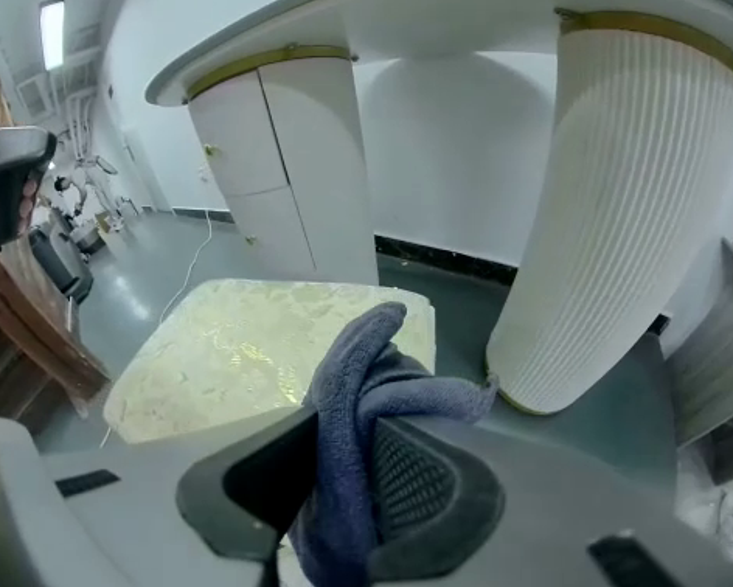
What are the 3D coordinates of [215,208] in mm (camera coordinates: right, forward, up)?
(-1228, 1643, 704)

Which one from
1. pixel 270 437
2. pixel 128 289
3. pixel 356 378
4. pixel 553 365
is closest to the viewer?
pixel 270 437

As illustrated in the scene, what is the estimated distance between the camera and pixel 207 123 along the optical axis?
1.128 feet

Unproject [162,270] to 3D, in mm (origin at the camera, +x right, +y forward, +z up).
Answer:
(-1378, 1262, 156)

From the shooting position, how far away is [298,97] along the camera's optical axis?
0.344 meters

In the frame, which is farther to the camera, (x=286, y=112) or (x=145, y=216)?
(x=145, y=216)

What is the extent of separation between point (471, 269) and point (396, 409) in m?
0.901

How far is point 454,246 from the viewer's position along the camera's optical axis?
87.2cm

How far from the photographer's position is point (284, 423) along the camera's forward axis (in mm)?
80

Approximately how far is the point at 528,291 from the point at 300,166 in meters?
0.525

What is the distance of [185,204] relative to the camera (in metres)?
1.880

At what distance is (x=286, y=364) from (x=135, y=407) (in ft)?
0.559

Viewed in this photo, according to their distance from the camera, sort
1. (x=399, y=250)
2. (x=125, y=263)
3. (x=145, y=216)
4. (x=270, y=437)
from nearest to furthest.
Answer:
(x=270, y=437) → (x=399, y=250) → (x=125, y=263) → (x=145, y=216)

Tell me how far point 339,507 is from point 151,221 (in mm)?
3561

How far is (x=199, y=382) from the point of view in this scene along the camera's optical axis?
18.2 centimetres

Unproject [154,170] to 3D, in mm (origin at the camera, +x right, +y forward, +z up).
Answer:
(-2291, 1820, 1383)

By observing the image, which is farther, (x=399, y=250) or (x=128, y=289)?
(x=128, y=289)

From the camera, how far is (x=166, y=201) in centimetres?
209.6

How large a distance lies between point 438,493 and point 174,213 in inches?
128.36

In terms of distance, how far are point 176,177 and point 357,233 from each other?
223.3cm

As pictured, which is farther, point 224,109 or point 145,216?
point 145,216

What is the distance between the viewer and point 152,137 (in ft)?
4.777

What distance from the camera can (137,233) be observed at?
198.9 centimetres
